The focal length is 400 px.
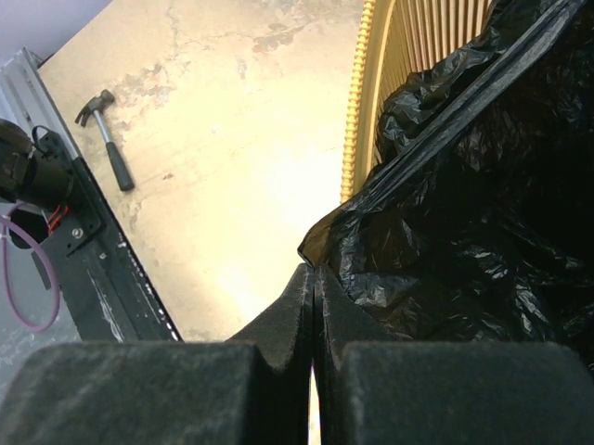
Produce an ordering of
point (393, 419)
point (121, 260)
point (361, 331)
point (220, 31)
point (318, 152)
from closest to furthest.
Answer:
point (393, 419)
point (361, 331)
point (318, 152)
point (121, 260)
point (220, 31)

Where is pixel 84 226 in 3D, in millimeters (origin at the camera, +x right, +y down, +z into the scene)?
(-283, 6, 553)

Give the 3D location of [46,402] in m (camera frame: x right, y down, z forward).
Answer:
(-0.019, 0.014, 0.032)

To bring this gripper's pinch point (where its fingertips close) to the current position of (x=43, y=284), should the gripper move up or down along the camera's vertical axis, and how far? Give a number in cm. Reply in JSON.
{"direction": "down", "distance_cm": 5.5}

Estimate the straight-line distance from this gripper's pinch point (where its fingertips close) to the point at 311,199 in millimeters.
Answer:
324

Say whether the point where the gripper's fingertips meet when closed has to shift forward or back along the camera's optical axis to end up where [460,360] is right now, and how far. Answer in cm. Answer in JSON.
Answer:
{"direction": "back", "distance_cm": 11.5}

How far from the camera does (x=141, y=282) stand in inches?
20.06

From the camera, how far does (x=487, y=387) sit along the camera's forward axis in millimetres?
30

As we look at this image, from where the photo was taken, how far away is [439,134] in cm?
12.2

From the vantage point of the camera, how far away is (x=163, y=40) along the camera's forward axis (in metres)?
0.613

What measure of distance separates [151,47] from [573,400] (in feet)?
2.273

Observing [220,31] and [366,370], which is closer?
[366,370]

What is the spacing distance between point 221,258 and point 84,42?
1.513ft

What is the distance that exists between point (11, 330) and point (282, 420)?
0.636 m

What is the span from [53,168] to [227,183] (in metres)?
0.242

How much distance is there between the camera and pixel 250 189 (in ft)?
1.634

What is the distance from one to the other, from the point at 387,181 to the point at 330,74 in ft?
1.362

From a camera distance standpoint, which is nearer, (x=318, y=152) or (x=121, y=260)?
(x=318, y=152)

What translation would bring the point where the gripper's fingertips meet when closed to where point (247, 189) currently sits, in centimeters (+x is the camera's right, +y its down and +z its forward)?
(-6.6, -6.8, 35.2)

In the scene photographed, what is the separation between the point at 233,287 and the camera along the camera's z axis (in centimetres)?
47.1

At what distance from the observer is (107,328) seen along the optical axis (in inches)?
19.86

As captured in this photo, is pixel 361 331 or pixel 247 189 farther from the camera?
pixel 247 189

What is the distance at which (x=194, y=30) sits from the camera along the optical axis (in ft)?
1.963

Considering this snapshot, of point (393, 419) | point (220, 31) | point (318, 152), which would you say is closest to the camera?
point (393, 419)

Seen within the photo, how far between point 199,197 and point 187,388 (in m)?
0.503

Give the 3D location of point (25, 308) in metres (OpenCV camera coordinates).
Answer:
(-0.364, 0.116, 0.556)

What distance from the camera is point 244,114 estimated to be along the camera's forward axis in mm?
530
